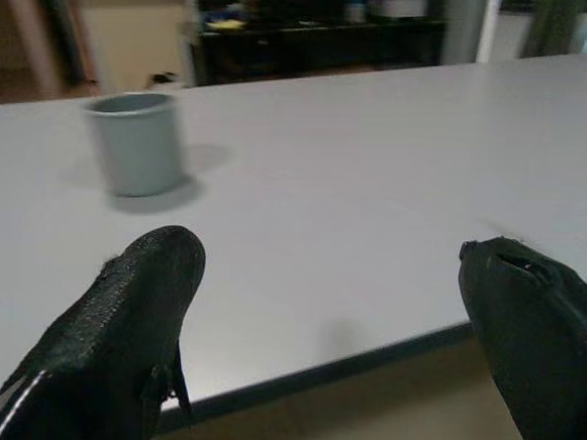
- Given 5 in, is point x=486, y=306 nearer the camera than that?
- Yes
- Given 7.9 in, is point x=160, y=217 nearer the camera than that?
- No
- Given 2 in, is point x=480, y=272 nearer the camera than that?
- No
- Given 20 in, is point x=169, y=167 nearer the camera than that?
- Yes
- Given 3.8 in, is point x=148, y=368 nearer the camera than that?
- Yes
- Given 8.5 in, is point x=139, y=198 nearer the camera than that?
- No
